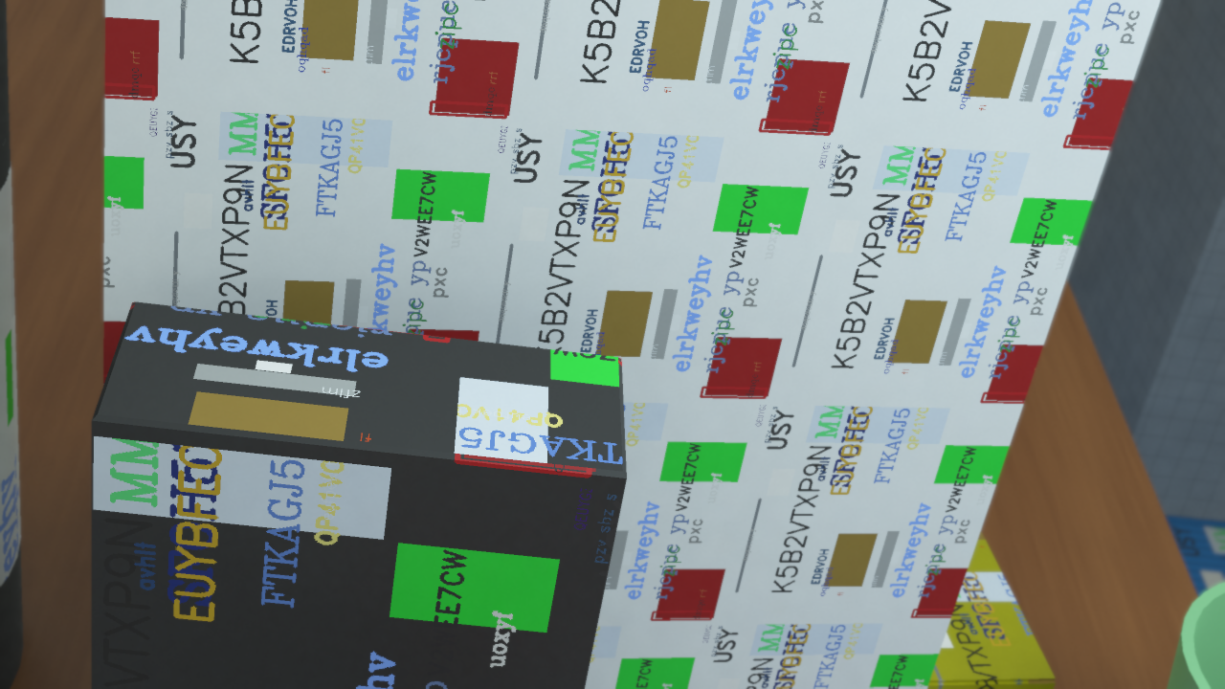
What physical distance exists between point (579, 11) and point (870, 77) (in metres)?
0.058

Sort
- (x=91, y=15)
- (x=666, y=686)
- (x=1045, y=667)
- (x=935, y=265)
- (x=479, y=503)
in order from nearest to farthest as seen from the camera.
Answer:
1. (x=479, y=503)
2. (x=935, y=265)
3. (x=666, y=686)
4. (x=1045, y=667)
5. (x=91, y=15)

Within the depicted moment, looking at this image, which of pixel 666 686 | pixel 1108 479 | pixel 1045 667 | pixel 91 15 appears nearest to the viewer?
pixel 666 686

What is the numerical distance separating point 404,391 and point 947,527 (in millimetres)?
151

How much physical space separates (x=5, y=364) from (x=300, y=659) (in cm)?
15.7

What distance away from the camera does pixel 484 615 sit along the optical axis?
342 mm

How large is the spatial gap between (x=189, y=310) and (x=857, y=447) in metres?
0.148

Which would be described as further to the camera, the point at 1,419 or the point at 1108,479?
the point at 1108,479

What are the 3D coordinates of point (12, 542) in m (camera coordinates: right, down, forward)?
(-0.156, 0.052, 0.498)

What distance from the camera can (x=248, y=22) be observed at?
1.082ft

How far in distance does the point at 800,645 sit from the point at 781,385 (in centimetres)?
7.7

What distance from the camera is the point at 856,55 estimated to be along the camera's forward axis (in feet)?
1.165

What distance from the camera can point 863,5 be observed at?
34.9 cm

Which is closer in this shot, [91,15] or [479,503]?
[479,503]

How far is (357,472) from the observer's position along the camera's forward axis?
1.060 ft

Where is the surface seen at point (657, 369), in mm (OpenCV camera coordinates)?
(9, 5, 390)

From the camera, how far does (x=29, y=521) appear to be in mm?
576

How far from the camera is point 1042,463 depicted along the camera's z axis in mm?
683

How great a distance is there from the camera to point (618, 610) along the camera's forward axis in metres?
0.427

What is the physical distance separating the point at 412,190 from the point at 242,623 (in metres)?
0.085

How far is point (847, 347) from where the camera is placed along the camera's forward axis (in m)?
0.395

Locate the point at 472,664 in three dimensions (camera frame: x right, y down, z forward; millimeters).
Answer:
(-26, 58, 349)
